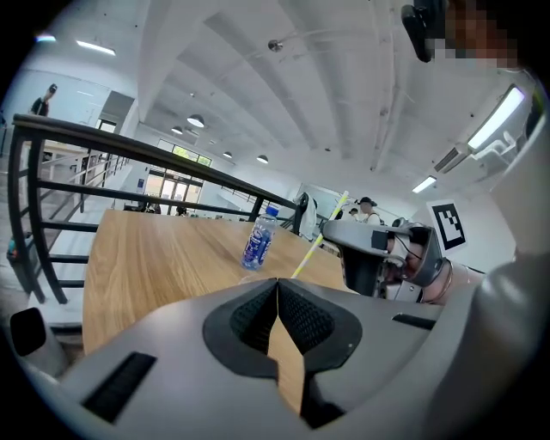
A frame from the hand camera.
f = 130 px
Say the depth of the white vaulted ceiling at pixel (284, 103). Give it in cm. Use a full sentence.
The scene depth at the white vaulted ceiling at pixel (284, 103) is 305 centimeters.
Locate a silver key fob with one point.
I can't find the silver key fob in this picture.
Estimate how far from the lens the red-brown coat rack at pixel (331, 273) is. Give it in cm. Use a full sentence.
I can't answer that: there isn't a red-brown coat rack in the photo.
